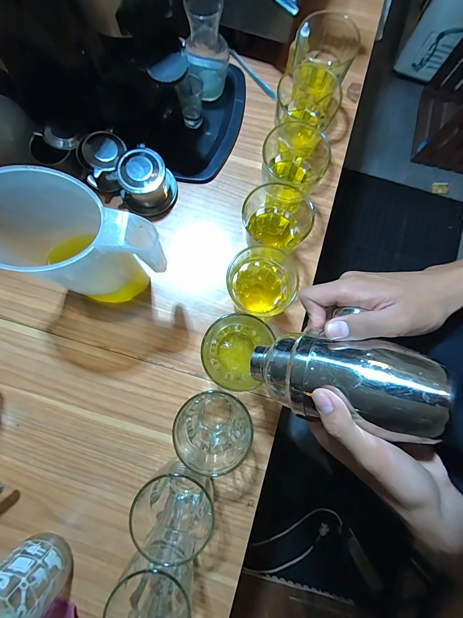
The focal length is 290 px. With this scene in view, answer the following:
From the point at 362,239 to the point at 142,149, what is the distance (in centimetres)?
139.4

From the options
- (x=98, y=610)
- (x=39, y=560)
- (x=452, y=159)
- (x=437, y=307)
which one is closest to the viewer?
(x=437, y=307)

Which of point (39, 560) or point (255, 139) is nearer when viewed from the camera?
point (39, 560)

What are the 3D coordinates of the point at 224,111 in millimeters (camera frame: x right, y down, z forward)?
(-12, -349, 522)

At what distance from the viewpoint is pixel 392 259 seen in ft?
5.026

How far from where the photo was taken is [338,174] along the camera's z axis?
0.515 m

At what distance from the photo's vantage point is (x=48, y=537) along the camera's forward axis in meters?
0.415

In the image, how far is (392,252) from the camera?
1548 millimetres

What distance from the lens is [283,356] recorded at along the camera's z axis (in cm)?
27.8

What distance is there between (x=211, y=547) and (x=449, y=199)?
199.8 cm

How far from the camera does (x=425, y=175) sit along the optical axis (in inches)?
67.69

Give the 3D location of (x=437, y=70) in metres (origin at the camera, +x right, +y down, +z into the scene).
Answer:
(1.150, -1.330, 1.643)

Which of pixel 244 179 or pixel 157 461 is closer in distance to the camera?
pixel 157 461

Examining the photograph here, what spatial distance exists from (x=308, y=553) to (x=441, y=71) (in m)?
2.587

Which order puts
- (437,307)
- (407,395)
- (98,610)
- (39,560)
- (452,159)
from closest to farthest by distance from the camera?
(407,395), (437,307), (39,560), (98,610), (452,159)

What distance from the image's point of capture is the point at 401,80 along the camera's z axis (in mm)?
1765

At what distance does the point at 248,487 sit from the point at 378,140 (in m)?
1.989

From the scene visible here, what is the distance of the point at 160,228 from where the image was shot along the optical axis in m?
0.492

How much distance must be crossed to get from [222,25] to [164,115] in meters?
0.173

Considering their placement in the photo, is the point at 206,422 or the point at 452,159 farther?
the point at 452,159

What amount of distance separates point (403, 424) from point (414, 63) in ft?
7.433

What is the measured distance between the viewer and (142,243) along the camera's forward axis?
291mm

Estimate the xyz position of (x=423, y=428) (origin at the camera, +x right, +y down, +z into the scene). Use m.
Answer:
(0.136, 0.084, 0.208)
